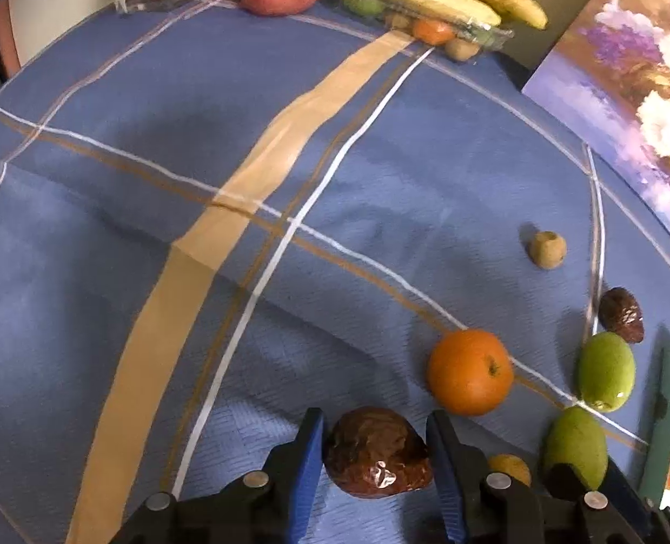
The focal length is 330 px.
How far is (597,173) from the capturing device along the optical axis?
253 millimetres

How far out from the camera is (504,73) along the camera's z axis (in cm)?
29.0

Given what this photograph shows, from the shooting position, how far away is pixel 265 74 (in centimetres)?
20.2

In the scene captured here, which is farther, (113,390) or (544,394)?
(544,394)

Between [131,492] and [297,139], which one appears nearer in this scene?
[131,492]

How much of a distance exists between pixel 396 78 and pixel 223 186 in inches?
6.36

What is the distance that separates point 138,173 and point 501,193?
8.69 inches

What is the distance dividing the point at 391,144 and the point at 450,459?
175 mm

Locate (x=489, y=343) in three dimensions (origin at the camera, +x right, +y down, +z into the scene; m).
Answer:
(0.064, 0.028, 0.124)

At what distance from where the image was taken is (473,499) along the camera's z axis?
58 millimetres

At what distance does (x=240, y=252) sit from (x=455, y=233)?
0.371ft

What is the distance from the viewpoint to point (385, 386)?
13.5 centimetres

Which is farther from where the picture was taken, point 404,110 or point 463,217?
point 404,110

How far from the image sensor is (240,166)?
16.6cm

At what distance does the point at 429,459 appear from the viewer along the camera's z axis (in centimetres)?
9.5

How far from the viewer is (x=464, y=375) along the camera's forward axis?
11.8 centimetres

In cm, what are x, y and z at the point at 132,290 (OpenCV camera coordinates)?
(-9.3, 0.5, 13.1)

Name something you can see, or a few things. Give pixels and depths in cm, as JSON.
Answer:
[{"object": "brown date", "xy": [376, 453], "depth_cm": 9.4}, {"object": "small tan fruit", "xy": [546, 249], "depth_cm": 17.3}]
